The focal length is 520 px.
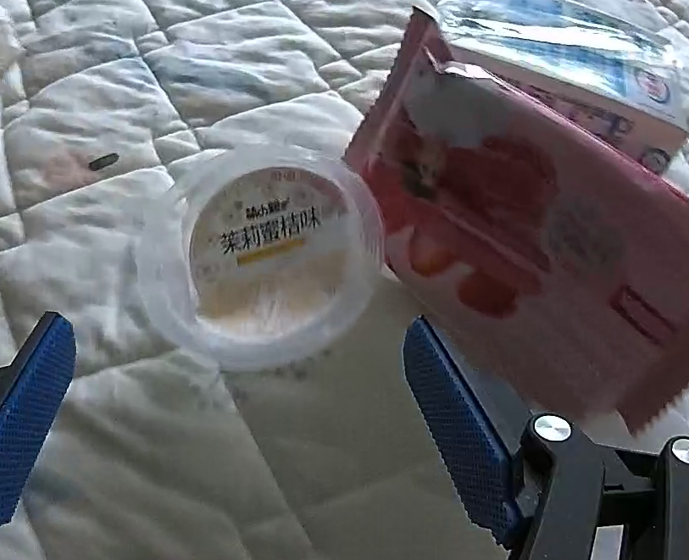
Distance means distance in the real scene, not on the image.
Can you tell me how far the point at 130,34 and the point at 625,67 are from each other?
236 mm

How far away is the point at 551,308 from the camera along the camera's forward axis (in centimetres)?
13.4

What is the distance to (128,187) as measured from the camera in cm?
18.8

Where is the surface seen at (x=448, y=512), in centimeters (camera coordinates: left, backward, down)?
(-3.4, -14.7, 7.1)

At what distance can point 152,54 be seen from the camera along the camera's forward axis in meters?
0.224

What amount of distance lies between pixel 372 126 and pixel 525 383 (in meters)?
0.091

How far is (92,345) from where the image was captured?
161mm

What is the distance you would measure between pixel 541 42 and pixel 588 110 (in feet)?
0.104

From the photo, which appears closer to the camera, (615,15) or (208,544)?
(208,544)

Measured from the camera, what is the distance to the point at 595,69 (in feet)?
0.563

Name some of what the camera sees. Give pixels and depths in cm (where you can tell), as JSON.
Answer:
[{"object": "pink carton", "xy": [548, 230], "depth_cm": 12.9}, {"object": "clear round plastic cup", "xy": [264, 250]}]

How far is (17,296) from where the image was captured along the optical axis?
0.166 metres

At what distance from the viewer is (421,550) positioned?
5.58 inches

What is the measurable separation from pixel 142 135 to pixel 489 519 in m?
0.192

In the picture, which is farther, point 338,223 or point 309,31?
point 309,31

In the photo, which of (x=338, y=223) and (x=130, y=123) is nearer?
(x=338, y=223)

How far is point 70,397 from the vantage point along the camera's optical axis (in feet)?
0.502

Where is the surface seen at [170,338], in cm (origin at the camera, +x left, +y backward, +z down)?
(5.6, -16.4, 2.0)
